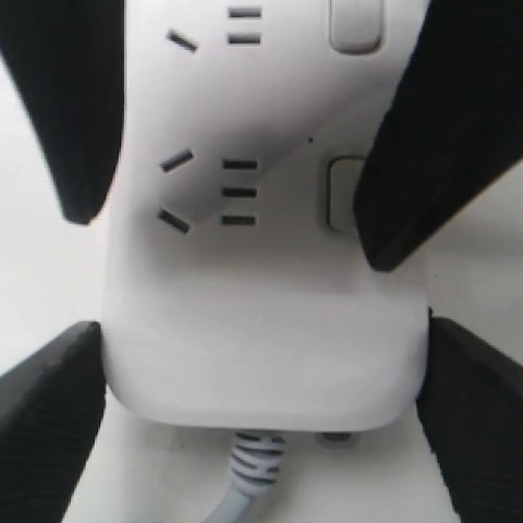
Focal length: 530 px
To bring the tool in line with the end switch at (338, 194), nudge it right.
